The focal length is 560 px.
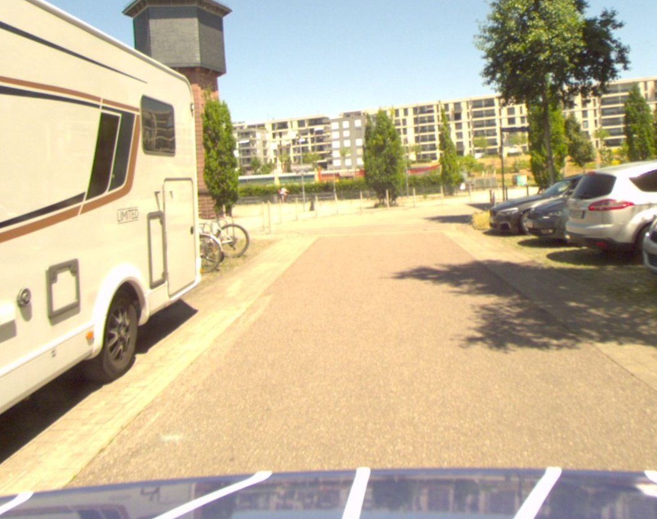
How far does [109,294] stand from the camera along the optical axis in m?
4.65

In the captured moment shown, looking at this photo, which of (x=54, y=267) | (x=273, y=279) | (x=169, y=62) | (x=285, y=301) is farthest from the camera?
(x=169, y=62)

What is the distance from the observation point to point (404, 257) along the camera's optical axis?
12.0 metres

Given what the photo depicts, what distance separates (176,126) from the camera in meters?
6.13

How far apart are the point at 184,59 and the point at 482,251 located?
3599 cm

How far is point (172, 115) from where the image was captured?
19.6 ft

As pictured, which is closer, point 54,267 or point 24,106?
point 24,106

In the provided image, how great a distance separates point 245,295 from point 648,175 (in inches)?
257

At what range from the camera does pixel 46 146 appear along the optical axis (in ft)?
12.1

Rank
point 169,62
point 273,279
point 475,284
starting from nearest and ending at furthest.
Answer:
1. point 475,284
2. point 273,279
3. point 169,62

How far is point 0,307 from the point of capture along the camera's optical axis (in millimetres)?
3328

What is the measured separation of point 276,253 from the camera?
44.8 ft

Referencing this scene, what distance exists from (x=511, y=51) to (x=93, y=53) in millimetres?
14024

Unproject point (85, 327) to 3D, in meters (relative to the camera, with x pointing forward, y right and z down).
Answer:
(4.26, -1.73, 0.46)

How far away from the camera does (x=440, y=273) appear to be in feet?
32.9

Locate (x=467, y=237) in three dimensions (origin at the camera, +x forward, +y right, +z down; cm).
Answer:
(1573, 397, -67)

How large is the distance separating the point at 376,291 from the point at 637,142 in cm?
3274

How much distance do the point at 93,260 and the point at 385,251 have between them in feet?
31.1

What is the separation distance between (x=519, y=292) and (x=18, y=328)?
253 inches

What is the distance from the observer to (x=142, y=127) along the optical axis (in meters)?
5.36

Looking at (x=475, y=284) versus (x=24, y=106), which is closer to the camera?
(x=24, y=106)

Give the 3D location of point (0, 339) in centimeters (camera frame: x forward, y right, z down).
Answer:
(332, -179, 42)

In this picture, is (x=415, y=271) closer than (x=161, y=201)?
No
